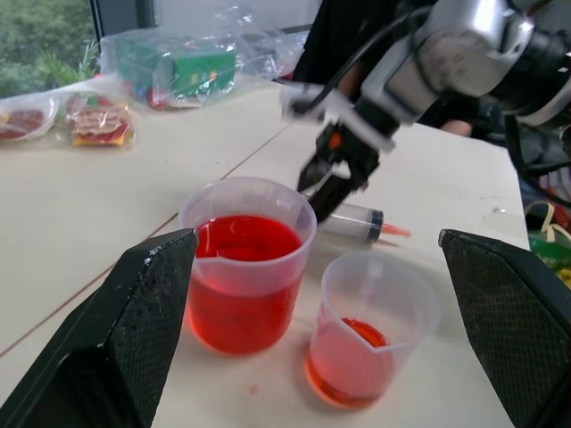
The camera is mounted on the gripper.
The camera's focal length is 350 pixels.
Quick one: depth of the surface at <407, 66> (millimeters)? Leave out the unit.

258

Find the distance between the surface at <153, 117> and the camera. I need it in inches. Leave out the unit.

22.0

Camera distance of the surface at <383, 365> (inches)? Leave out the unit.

8.4

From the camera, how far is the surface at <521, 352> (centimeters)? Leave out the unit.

6.7

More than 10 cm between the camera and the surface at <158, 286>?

no

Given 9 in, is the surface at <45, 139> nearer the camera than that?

no

